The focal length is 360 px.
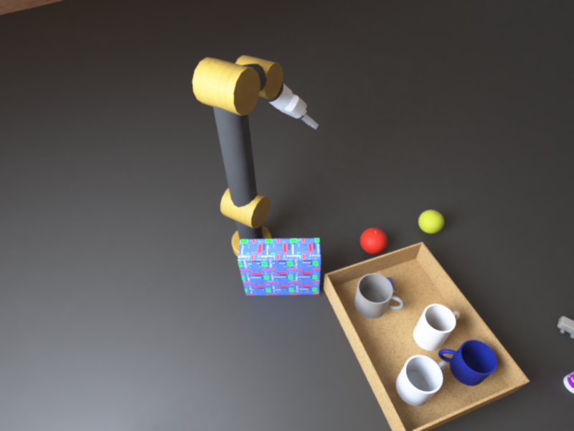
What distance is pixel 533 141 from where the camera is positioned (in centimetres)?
142.5

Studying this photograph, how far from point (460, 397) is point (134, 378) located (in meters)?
0.77

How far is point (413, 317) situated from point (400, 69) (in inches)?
54.21

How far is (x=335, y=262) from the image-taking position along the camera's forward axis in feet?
3.54

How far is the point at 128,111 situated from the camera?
1680mm

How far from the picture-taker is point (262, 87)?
92.6 centimetres

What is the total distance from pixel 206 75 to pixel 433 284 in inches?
31.43

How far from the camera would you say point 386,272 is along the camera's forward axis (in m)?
1.05

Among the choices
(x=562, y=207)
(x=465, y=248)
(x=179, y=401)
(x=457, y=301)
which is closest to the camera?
(x=179, y=401)

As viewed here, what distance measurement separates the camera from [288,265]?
90.5 centimetres

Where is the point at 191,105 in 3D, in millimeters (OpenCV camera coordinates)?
(-445, -516, 1697)

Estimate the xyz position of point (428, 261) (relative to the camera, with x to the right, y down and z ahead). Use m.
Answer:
(0.396, 0.127, 1.012)

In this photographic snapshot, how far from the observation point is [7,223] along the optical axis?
4.058ft

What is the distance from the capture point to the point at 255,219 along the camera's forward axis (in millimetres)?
965

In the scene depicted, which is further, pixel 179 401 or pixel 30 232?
pixel 30 232

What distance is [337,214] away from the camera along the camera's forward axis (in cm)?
120.8

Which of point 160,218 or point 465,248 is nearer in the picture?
point 465,248

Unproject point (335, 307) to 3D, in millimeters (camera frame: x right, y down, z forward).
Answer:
(128, 241, 955)

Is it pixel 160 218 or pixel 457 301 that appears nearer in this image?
pixel 457 301

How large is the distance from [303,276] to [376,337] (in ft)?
0.78

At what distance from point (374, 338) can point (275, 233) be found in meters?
0.44

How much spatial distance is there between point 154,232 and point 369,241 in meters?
0.69

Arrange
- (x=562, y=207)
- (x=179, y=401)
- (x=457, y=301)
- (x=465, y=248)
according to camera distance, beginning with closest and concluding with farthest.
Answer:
(x=179, y=401) < (x=457, y=301) < (x=465, y=248) < (x=562, y=207)
